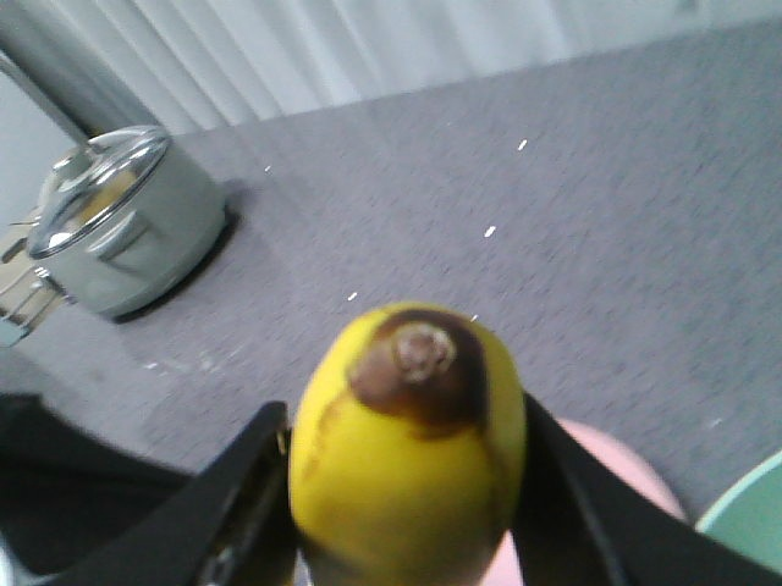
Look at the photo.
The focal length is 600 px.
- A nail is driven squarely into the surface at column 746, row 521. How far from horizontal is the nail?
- approximately 15 degrees
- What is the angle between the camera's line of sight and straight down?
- approximately 54 degrees
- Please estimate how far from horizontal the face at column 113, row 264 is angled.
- approximately 89 degrees
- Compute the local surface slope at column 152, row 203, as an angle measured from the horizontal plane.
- approximately 90 degrees
